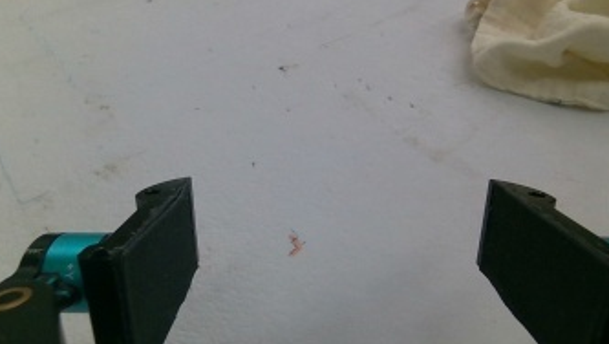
nearest to cam (the surface at [139, 6]|the surface at [238, 48])	The surface at [238, 48]
distance camera to the surface at [92, 231]	182 millimeters
range delta the surface at [273, 99] minus the surface at [416, 202]	53 millimeters
the surface at [264, 94] depth	252 millimeters
d(the surface at [370, 26], the surface at [139, 6])	191 millimeters
lens-to-surface at [370, 26] distance	312 millimeters
straight-line distance the surface at [238, 48] to the surface at [273, 99]	66 millimeters
